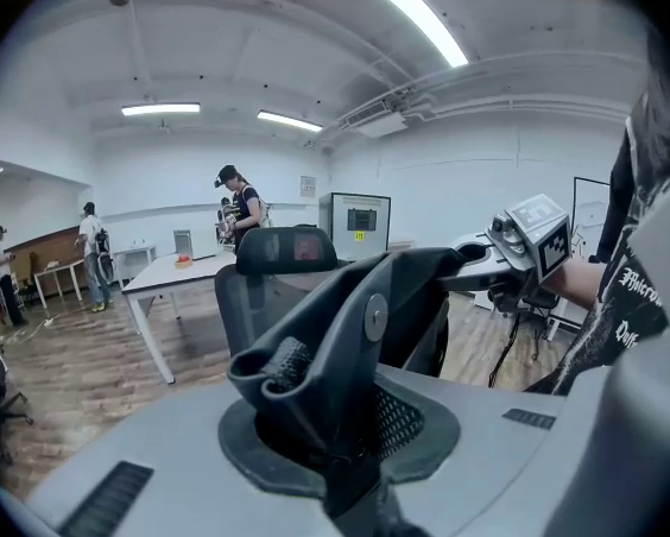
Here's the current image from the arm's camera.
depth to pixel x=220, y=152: 3.11 meters
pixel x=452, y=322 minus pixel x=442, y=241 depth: -0.91 meters
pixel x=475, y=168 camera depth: 2.15 meters
